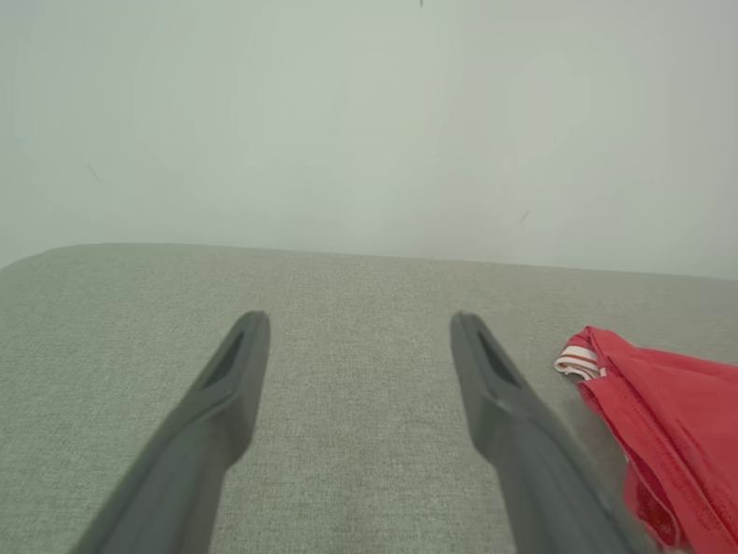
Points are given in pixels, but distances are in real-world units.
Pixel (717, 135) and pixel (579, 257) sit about 228 millimetres from each other.
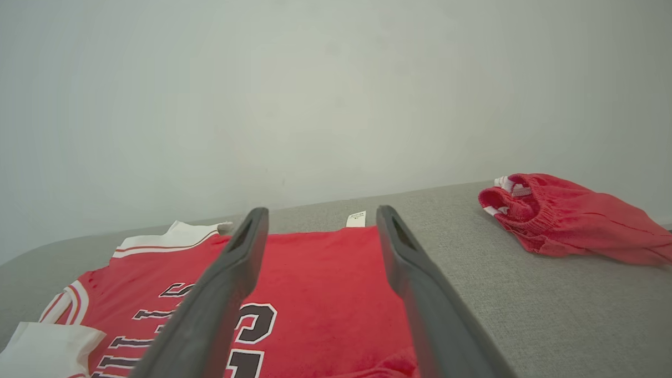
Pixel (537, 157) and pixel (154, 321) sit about 776 millimetres from each other.
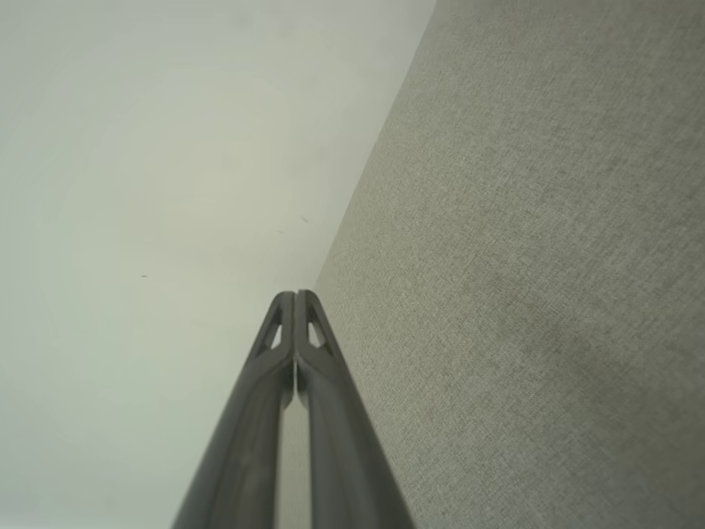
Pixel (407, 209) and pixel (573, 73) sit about 138 millimetres from each other.
